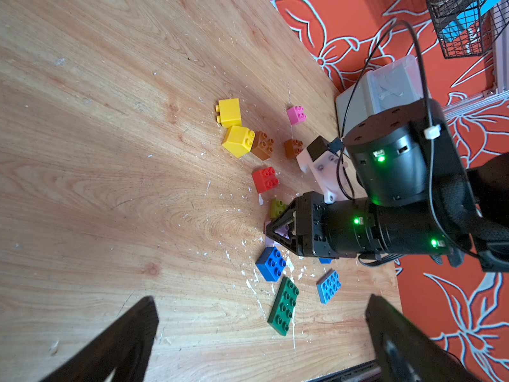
### The blue brick at (270,263) sideways from the fingers: how far (millimetres)?
right 15 millimeters

### I need to know whether the pink brick at (296,112) is less than 700 millimeters from the hand's fingertips. Reply YES or NO.
YES

### The blue brick at (270,263): how far in front of the fingers, along the direction the hand points (millimetres)?
about 153 millimeters

